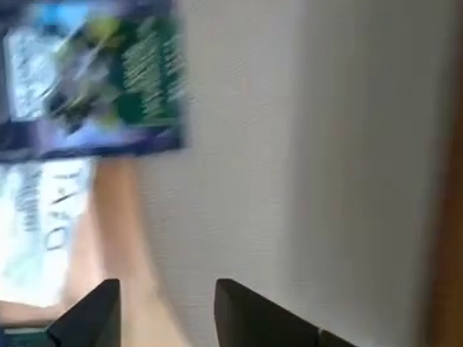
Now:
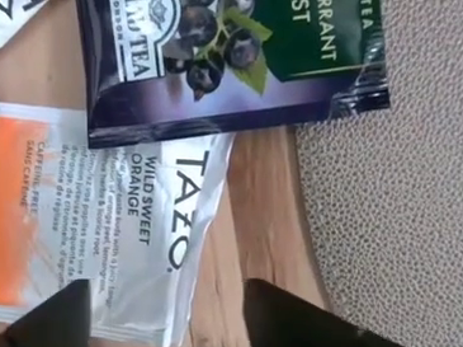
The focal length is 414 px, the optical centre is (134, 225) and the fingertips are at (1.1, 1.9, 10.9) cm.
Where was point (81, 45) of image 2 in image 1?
out of view
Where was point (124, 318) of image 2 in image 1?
[15, 285]
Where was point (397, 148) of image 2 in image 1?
[196, 171]
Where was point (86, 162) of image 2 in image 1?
out of view
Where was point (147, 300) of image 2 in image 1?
[32, 272]
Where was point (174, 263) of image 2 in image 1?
[51, 245]
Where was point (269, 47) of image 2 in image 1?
[114, 106]
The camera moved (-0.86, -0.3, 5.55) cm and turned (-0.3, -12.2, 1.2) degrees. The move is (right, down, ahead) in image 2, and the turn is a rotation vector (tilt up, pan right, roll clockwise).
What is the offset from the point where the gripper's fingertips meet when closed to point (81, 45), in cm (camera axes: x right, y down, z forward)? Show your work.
Match in image 1: out of view, so can't triangulate
Estimated depth ≈ 11.4 cm
Right of the camera = (x - centre x) · depth / focal length = (81 - 134) · 11.4 / 414 = -1.5 cm
Down from the camera = (y - centre y) · depth / focal length = (45 - 225) · 11.4 / 414 = -5.0 cm
From the fingertips = (right, down, depth) - fingertips = (-1.5, -5.0, 11.4) - (1.1, 1.9, 10.9) = (-2.6, -6.9, 0.5) cm
If I closed now, would that point be between the fingertips? no
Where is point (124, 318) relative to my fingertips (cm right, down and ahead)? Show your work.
Match in image 1: (15, 285)
Lens distortion: small
Without the rotation = (15, 285) rotated by (0.3, 12.2, -1.2) degrees = (107, 282)
Shift in y = 282 - 318 = -36 px
Pixels from centre = 282 - 225 = 57 px
Depth = (focal length · move down - pixels from centre · move ahead) / shift = (414 · (-0.3) - 57 · 5.55) / (-36) = (-124.2 - 316.35) / (-36) = -440.55 / (-36) = 12.2 cm
Right of the camera = (x - centre x) · depth / focal length = (124 - 134) · 12.2 / 414 = -0.3 cm
Down from the camera = (y - centre y) · depth / focal length = (318 - 225) · 12.2 / 414 = 2.7 cm
From the fingertips = (right, down, depth) - fingertips = (-0.3, 2.7, 12.2) - (1.1, 1.9, 10.9) = (-1.4, 0.8, 1.3) cm
If I closed now, would that point be between the fingertips? maybe
